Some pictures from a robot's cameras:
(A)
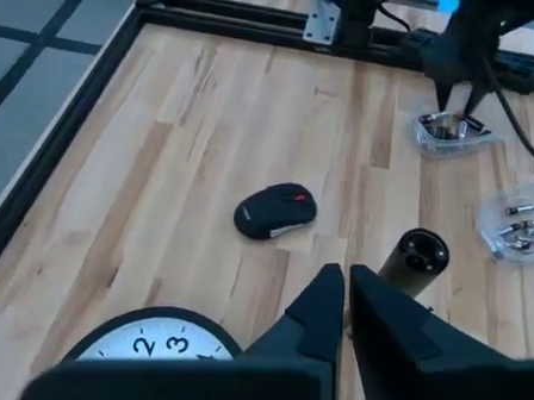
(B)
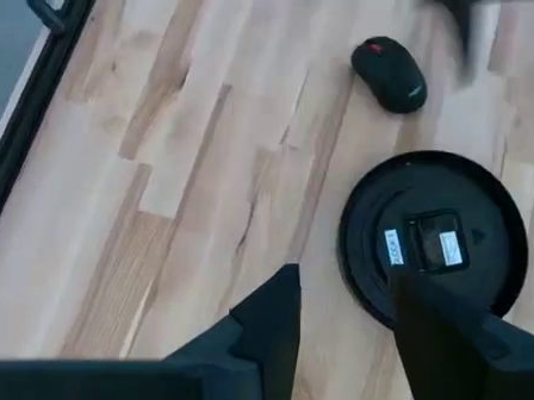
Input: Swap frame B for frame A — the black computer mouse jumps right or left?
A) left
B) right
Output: A
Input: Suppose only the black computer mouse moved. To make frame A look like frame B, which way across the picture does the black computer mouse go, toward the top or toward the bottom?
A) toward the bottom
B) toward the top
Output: B
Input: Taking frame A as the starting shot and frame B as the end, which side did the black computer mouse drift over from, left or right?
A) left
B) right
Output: A
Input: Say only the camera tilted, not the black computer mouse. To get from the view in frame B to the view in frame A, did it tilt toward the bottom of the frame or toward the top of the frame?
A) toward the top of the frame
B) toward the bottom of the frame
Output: A
